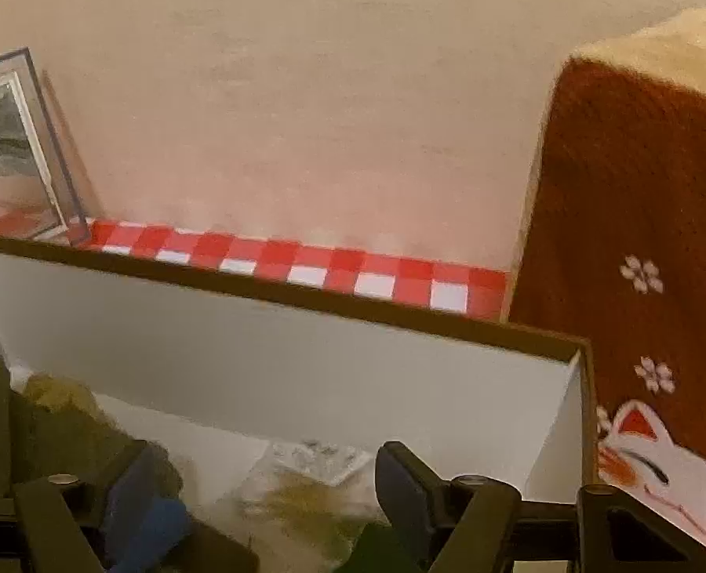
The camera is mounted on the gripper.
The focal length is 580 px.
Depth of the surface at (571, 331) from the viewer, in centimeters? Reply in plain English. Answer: Depth: 22.7 centimeters.
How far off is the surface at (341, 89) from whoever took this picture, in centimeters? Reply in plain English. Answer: 39.7 centimeters from the camera.
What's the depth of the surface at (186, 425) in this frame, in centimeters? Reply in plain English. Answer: Around 32.3 centimeters.
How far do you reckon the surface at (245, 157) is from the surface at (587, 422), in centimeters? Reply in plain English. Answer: They're about 33.5 centimeters apart.
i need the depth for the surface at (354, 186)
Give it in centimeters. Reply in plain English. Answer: 44.2 centimeters, roughly.
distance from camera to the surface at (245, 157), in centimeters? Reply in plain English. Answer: Roughly 44.6 centimeters from the viewpoint.
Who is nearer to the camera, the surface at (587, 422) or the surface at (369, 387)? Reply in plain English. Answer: The nearer one is the surface at (587, 422).
